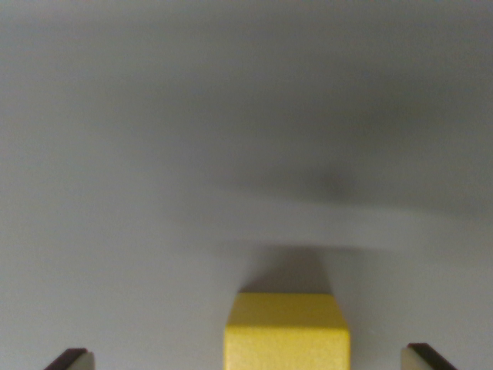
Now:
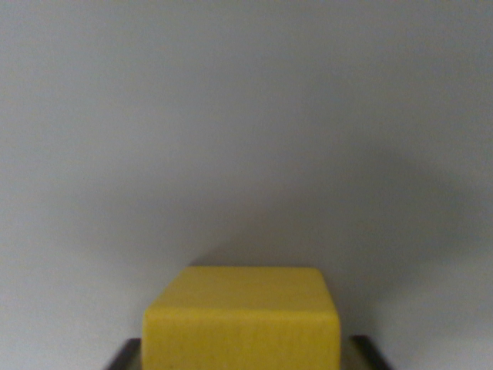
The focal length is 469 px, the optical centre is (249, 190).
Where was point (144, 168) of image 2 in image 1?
[206, 222]
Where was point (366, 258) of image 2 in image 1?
[365, 287]
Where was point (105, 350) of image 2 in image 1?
[176, 353]
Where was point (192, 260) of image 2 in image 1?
[240, 288]
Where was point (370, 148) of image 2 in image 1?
[368, 209]
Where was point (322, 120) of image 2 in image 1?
[333, 189]
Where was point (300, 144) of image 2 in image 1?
[318, 206]
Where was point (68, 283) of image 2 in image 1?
[150, 304]
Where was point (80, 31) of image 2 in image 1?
[163, 126]
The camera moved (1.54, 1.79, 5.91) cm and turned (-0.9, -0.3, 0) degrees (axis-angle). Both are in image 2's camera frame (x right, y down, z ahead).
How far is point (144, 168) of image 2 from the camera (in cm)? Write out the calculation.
Same point in image 1: (206, 222)
Lens distortion: small
Without the rotation = (206, 222) rotated by (0.9, 0.3, 0) degrees = (209, 215)
Parallax in x = 209 - 144 = 65 px
Pixels from centre = 209 - 249 = -40 px
Depth = (focal length · move right - pixels from centre · move ahead) / parallax = (469 · 1.54 - (-40) · 5.91) / 65 = (722.26 - (-236.4)) / 65 = 958.66 / 65 = 14.7 cm
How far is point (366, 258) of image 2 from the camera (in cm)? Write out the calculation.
Same point in image 1: (365, 287)
Lens distortion: small
Without the rotation = (365, 287) rotated by (0.9, 0.3, 0) degrees = (367, 279)
Parallax in y = 279 - 258 = 21 px
Pixels from centre = 279 - 190 = 89 px
Depth = (focal length · move down - pixels from centre · move ahead) / parallax = (469 · 1.79 - 89 · 5.91) / 21 = (839.51 - 525.99) / 21 = 313.52 / 21 = 14.9 cm
